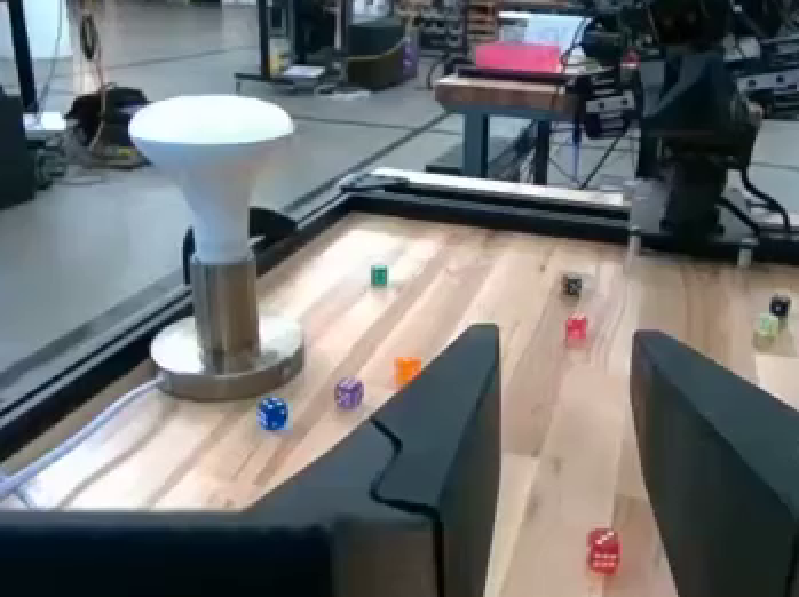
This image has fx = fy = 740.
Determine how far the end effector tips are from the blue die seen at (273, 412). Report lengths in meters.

Roughly 0.344m.

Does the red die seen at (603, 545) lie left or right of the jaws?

Right.

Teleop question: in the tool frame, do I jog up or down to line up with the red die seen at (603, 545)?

Down.

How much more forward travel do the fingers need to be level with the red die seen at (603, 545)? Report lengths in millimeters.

Roughly 178mm.

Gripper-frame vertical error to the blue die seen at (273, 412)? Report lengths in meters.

0.176m down.

